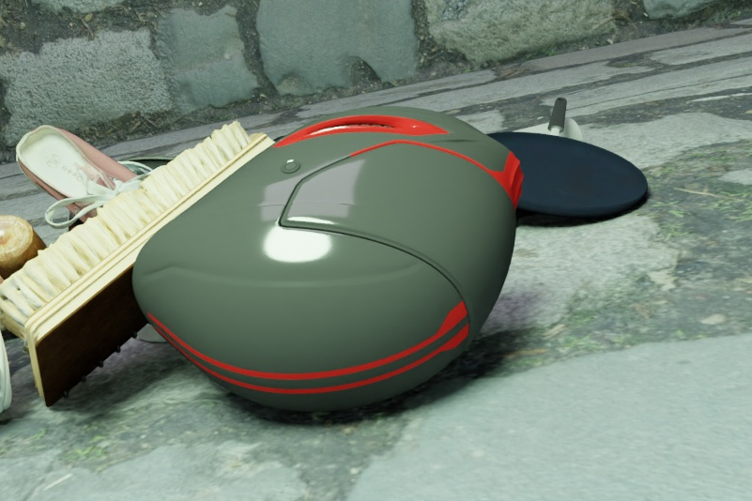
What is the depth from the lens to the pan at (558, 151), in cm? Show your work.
Edge pixels: (558, 97), (621, 215)
Actual size parallel to the image plane ≈ 15.1 cm
Apparent size = √((621 - 558)² + (215 - 97)²) = 134 px
Focal length ≈ 860 px
Distance = focal length · actual size / apparent size = 860 · 15.1 / 134 = 96.9 cm
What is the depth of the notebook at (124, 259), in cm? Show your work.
Edge pixels: (30, 356), (271, 145)
Actual size parallel to the image plane ≈ 24.2 cm
Apparent size = √((271 - 30)² + (356 - 145)²) = 320 px
Distance = focal length · actual size / apparent size = 860 · 24.2 / 320 = 65.0 cm
